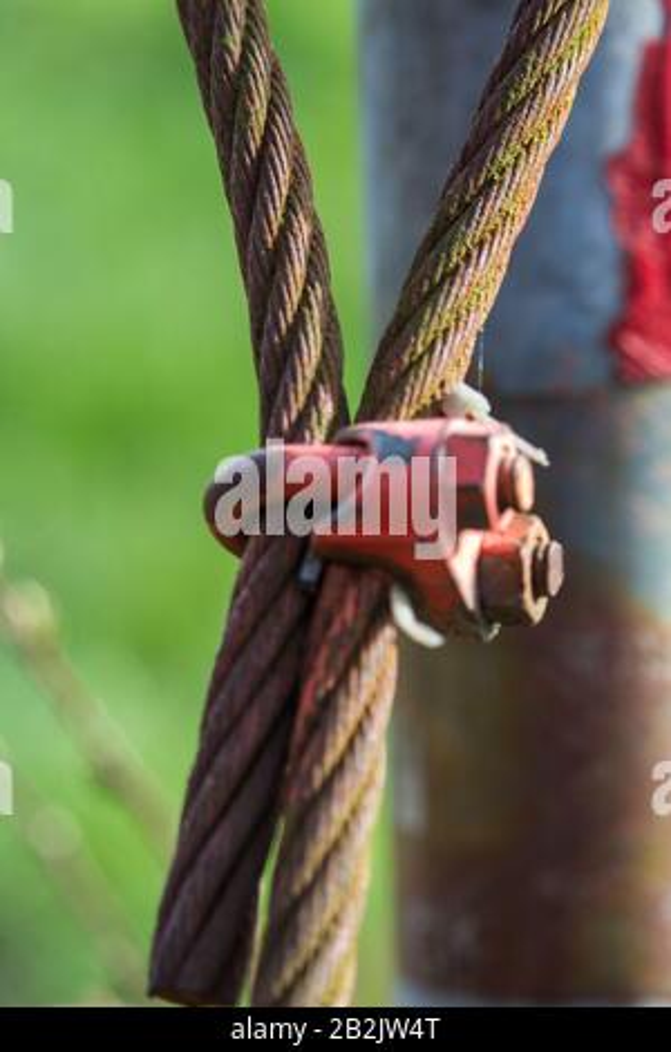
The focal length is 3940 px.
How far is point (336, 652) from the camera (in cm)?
70.3
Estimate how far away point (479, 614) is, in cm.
70.8
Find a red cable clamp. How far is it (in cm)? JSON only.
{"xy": [408, 515], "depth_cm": 69.0}
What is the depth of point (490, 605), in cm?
70.8
